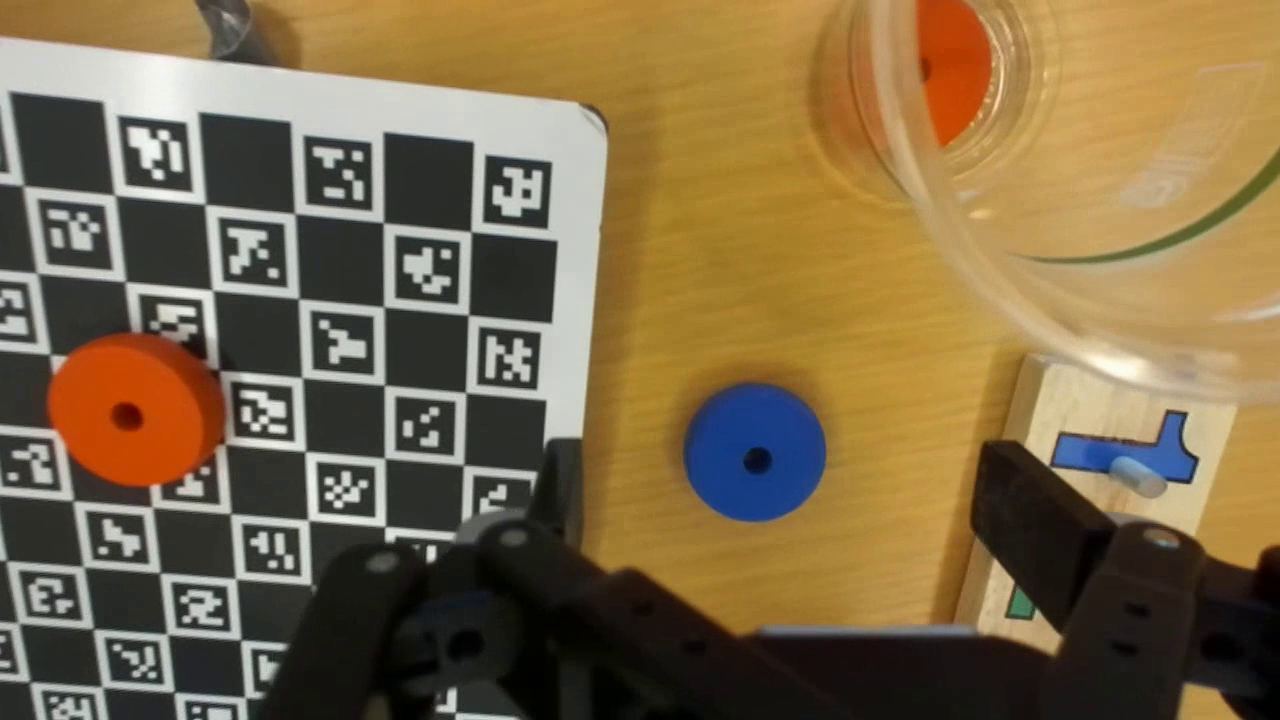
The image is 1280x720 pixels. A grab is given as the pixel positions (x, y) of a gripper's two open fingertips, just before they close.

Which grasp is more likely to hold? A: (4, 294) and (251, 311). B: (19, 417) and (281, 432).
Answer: B

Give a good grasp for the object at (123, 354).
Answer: [[60, 301], [228, 499]]

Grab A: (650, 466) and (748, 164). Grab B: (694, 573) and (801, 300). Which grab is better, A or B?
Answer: B

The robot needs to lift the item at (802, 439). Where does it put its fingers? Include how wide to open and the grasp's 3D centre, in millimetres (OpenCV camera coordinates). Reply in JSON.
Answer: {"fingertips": [[651, 486], [853, 403]], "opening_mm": 60, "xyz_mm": [30, 22, 202]}

